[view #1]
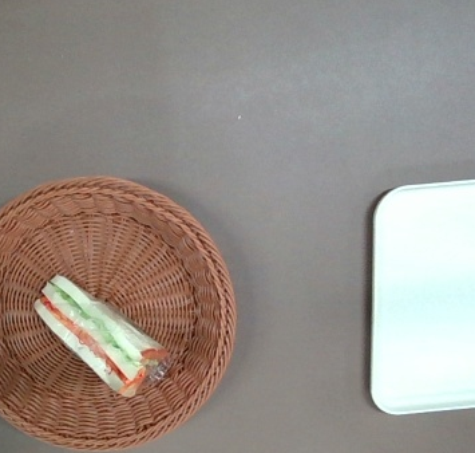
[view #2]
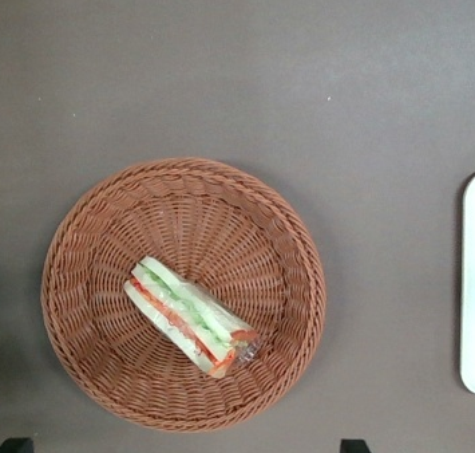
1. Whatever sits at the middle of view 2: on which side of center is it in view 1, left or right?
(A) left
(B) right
A
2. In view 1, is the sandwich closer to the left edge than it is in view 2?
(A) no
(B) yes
B
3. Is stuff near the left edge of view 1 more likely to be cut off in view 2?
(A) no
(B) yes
A
